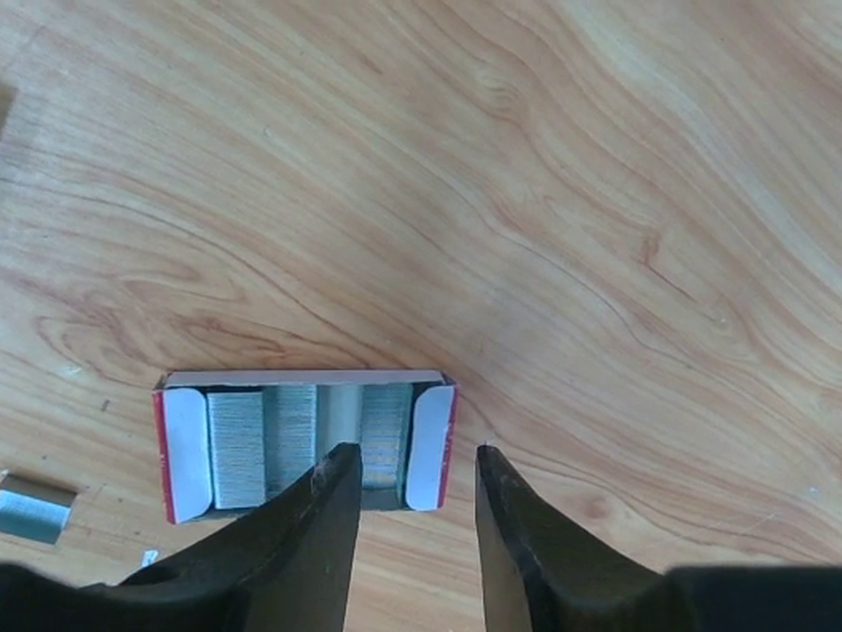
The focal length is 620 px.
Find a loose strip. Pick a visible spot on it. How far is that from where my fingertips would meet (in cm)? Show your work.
Where the fingertips would meet: at (416, 459), depth ≈ 14.9 cm
Loose strip: at (27, 509), depth ≈ 15.3 cm
Forward = object depth - fingertip depth = 15.3 - 14.9 = 0.4 cm
Right of the fingertips ≈ -9.7 cm
Down from the fingertips ≈ 1.4 cm
Distance = √(forward² + right² + down²) = √(0.4² + (-9.7)² + 1.4²) = 9.8 cm
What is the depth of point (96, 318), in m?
0.14
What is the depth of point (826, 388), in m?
0.20
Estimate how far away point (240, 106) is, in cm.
12.7
